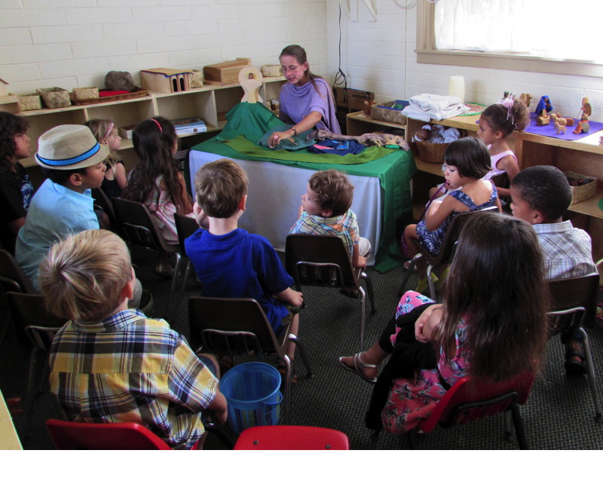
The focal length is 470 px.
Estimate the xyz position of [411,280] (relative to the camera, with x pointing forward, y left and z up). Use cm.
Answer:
(289, -67, -21)

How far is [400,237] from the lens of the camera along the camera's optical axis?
3.13 meters

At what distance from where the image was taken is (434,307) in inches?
57.1

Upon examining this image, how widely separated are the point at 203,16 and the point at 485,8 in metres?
2.22

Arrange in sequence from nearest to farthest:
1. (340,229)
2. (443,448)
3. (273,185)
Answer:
(443,448)
(340,229)
(273,185)

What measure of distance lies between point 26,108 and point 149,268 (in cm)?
135

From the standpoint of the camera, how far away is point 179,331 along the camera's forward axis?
2561 millimetres

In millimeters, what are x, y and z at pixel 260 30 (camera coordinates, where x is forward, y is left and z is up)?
(4273, 370, 1934)

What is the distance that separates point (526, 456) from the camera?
0.36 m

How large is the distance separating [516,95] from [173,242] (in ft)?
8.16

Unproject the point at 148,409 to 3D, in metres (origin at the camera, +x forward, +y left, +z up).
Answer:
(1.16, 0.37, -0.40)

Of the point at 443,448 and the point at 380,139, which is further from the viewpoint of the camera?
the point at 380,139

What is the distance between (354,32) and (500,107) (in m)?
2.12

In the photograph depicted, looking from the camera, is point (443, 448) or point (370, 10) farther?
point (370, 10)

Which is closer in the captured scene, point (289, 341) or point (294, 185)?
point (289, 341)

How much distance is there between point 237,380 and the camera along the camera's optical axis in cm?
180

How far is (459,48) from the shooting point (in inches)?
142

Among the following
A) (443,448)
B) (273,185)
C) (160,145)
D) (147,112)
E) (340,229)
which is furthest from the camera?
(147,112)

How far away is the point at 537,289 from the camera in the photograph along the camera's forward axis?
119cm

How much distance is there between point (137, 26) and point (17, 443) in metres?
3.67

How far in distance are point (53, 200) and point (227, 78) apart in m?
2.28

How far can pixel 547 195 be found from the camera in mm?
1793

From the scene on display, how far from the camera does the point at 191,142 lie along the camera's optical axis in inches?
167
